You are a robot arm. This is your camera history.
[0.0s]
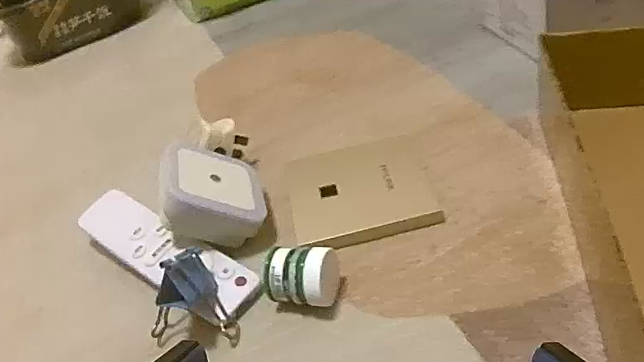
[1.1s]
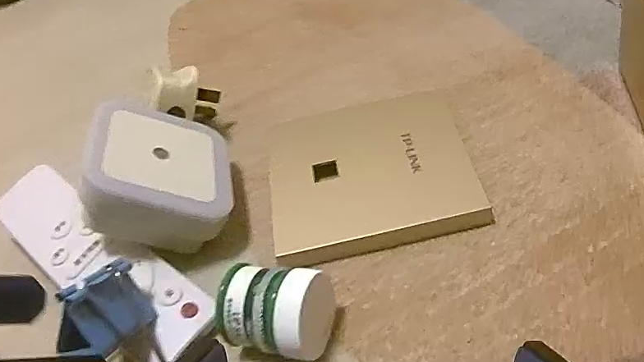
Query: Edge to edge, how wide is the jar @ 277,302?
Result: 4.1 centimetres
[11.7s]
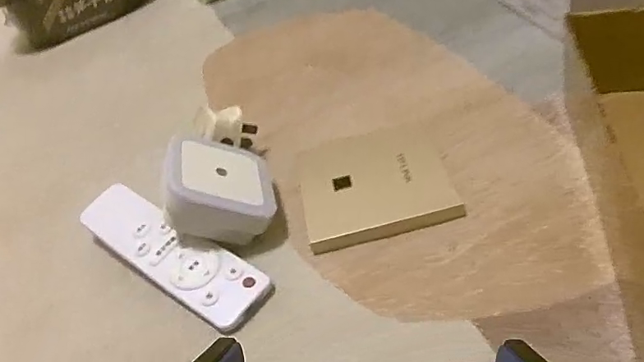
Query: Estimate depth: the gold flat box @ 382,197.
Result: 35.0 centimetres
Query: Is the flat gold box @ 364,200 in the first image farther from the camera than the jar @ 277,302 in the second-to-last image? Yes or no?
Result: Yes
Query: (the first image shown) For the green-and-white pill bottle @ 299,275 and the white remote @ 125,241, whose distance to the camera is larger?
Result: The white remote
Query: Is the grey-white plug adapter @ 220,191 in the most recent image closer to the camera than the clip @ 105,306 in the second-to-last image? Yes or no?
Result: No
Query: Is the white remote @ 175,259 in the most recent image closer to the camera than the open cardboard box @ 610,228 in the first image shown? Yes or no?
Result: No
